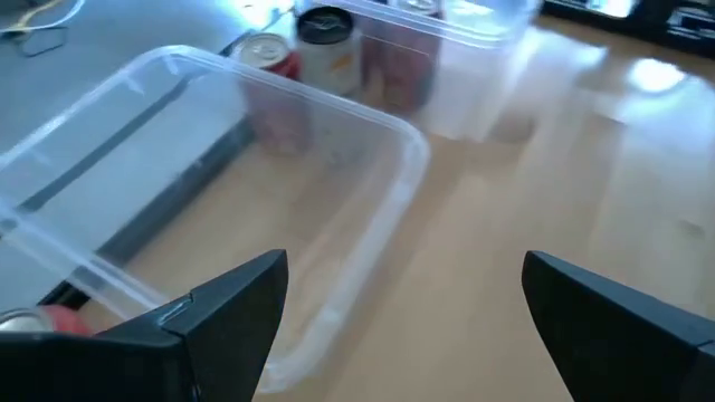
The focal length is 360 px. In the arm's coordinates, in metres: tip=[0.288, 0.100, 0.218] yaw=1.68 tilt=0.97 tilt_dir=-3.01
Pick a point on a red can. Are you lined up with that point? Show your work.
Red can: at (254, 51)
Going straight down, the gripper lands at: (382, 388)
Error right in the picture: about -0.115 m
Error up in the picture: about 0.268 m
Picture right, in the arm's axes = (cos(yaw), sin(yaw)) = (cos(1.68), sin(1.68)) = (-0.109, 0.994)
Picture up, in the arm's axes = (-sin(yaw), cos(yaw)) = (-0.994, -0.109)
Move = error right * picture right + error up * picture up = -0.115 * (-0.109, 0.994) + 0.268 * (-0.994, -0.109) = (-0.254, -0.144) m
New position = tip + move = (0.288, 0.100) + (-0.254, -0.144) = (0.034, -0.044) m
Distance to move = sqrt((-0.254)^2 + (-0.144)^2) = 0.292 m
Lined up (within 0.02 m)? 0.292 >= 0.02, so no
